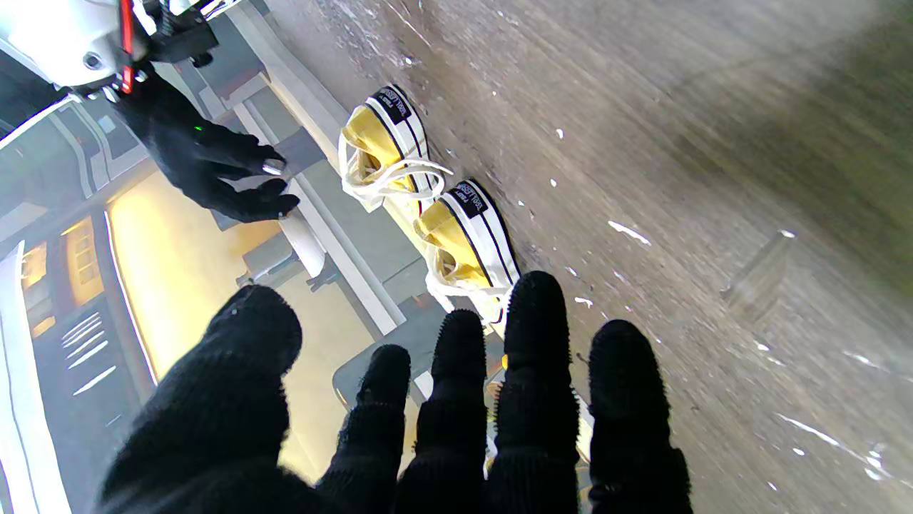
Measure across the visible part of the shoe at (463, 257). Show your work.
True size ≈ 8.1 cm
Endpoints: (429, 269), (509, 242)
Size in pixels = √((509 - 429)² + (269 - 242)²) = 84 px
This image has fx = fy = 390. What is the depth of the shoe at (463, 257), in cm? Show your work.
Depth = focal length × true size / size in pixels = 390 × 8.1 / 84 = 37.6 cm
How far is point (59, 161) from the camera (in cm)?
86.5
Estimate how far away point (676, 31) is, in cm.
10.8
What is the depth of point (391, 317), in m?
0.620
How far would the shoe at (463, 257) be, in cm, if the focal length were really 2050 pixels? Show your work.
Depth = focal length × true size / size in pixels = 2050 × 8.1 / 84 = 197.7 cm
